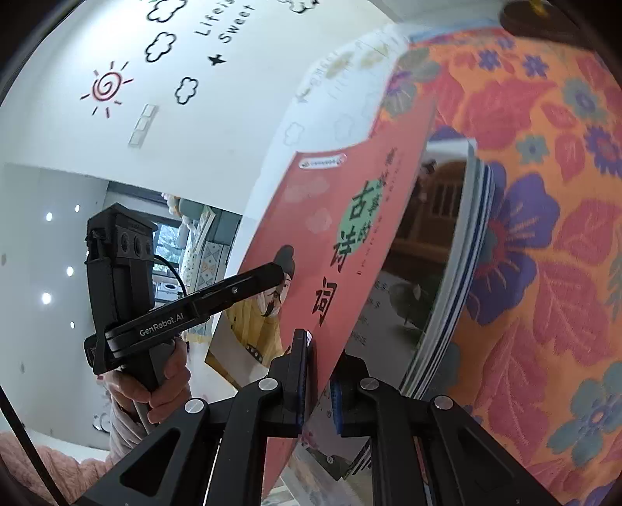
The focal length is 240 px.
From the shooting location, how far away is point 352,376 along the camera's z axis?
8.3 centimetres

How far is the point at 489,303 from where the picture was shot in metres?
0.10

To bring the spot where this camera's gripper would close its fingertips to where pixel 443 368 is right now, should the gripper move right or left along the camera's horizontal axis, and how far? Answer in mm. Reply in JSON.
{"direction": "right", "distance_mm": 73}

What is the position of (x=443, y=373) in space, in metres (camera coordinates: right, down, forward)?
(0.074, 0.056, 0.115)

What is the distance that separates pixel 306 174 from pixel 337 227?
0.08 meters

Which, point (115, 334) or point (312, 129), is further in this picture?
point (312, 129)

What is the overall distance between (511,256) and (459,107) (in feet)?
0.40

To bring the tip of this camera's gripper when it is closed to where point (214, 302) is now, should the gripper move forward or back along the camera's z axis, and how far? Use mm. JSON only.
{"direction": "forward", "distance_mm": 24}

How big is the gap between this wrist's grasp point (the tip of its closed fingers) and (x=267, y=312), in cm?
6.0

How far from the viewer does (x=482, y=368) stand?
0.10 metres

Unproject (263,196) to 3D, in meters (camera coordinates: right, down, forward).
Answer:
(-0.093, -0.146, 0.425)

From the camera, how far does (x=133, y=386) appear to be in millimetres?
133

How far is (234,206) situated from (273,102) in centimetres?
67.3

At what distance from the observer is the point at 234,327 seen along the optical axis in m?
0.19

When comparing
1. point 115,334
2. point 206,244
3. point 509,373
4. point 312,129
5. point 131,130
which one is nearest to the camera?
point 509,373

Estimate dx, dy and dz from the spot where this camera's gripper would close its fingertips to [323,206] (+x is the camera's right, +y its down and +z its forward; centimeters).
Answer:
(0.5, -8.4, 3.3)

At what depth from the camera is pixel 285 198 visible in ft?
0.67

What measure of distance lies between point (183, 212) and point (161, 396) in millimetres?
1658

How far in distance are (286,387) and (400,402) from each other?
39mm

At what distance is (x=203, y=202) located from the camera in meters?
1.21

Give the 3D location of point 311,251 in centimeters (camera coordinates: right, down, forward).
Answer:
(-0.2, -1.5, 15.8)

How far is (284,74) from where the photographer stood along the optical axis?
1061mm

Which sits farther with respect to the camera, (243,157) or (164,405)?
(243,157)

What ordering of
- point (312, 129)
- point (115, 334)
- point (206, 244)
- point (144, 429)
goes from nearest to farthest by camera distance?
1. point (115, 334)
2. point (144, 429)
3. point (312, 129)
4. point (206, 244)

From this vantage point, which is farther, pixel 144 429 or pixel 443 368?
pixel 144 429

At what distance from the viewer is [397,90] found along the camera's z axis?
7.00 inches

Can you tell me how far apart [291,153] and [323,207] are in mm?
269
